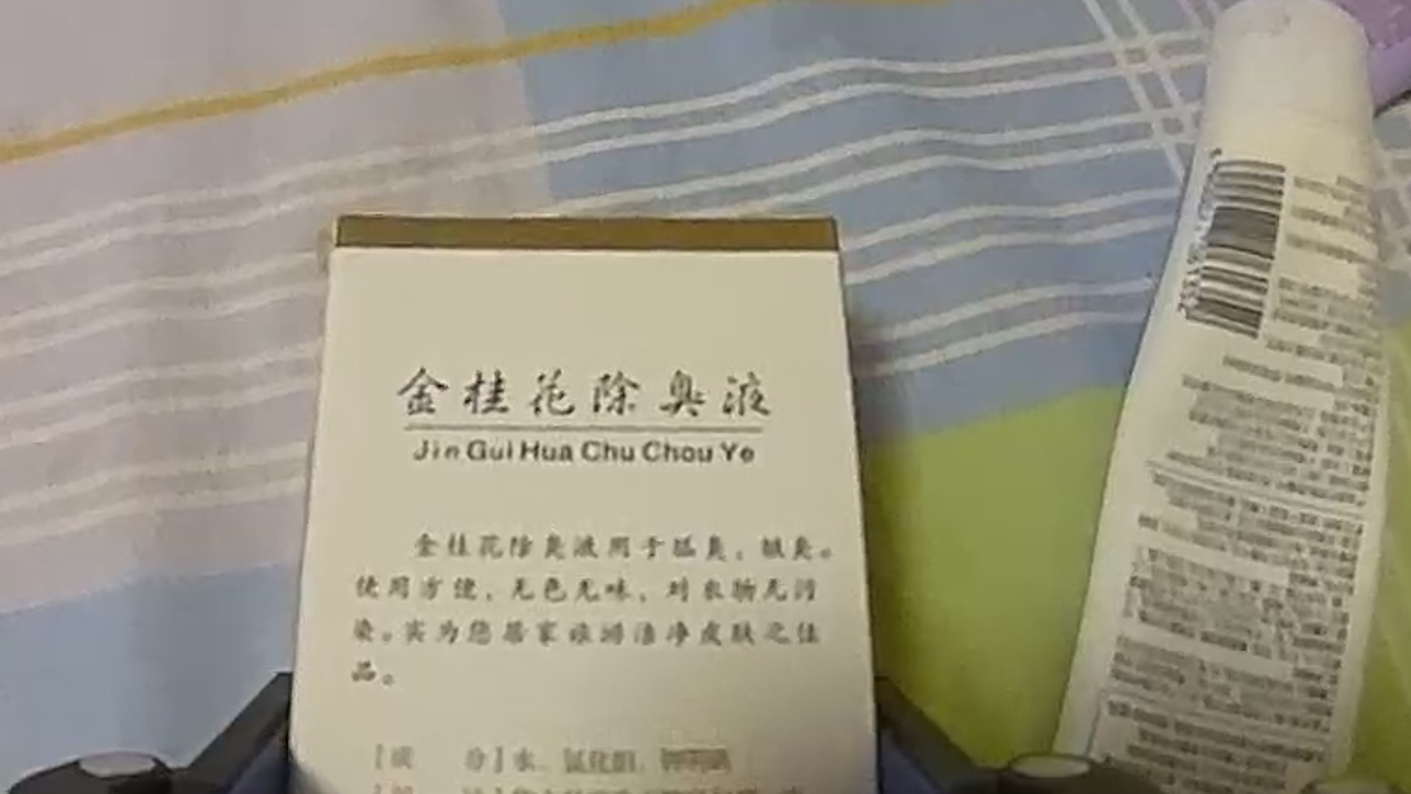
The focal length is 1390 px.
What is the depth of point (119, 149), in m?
0.207
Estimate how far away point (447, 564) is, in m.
0.136
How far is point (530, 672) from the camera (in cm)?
13.1
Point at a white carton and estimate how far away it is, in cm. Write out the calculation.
Location: (595, 525)
Opposite edges: (295, 651), (871, 662)
Apparent size = √((871 - 295)² + (662 - 651)²) = 576 px
Physical size ≈ 5.6 cm
Depth = focal length × physical size / apparent size = 1390 × 5.6 / 576 = 13.5 cm
